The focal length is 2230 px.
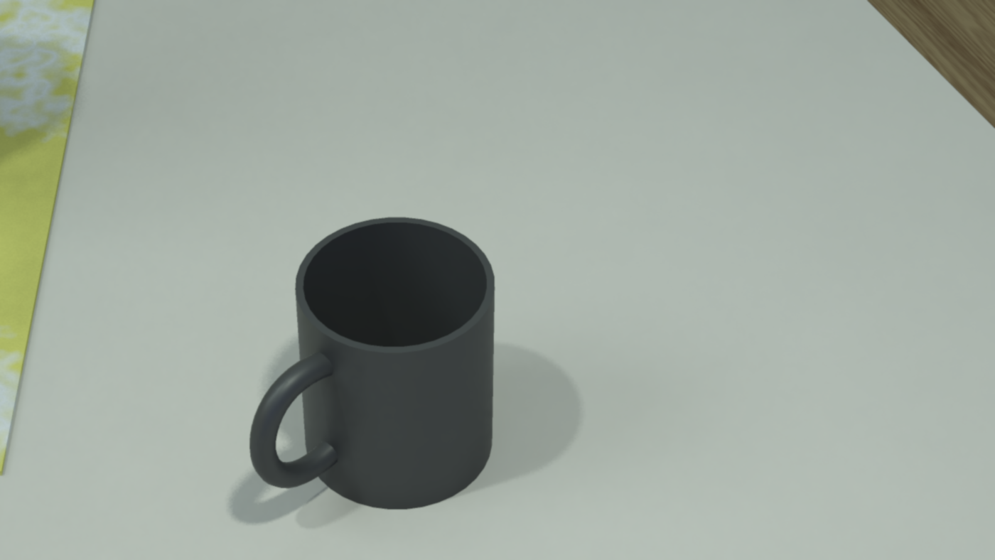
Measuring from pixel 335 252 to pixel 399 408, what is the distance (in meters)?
0.071

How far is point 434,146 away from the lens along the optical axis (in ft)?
3.380

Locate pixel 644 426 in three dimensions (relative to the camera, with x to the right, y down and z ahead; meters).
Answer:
(0.059, 0.059, 0.901)

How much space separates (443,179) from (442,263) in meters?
0.149

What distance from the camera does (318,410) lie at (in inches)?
33.44

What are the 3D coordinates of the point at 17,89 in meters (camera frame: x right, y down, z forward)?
(-0.227, -0.090, 1.053)

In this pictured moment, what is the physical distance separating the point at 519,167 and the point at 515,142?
0.059 feet

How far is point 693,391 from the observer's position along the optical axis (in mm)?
916

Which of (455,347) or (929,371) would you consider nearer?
(455,347)

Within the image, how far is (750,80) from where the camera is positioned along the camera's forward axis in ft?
3.509

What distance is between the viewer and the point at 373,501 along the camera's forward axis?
86.5 cm

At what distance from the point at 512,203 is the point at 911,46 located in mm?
230

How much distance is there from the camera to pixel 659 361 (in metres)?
0.929

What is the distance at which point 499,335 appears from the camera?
93.9 centimetres

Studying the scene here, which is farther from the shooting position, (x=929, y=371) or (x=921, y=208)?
(x=921, y=208)

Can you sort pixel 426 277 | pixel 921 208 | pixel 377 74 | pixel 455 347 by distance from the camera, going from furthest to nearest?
pixel 377 74, pixel 921 208, pixel 426 277, pixel 455 347

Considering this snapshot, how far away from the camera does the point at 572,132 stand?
1.039 meters
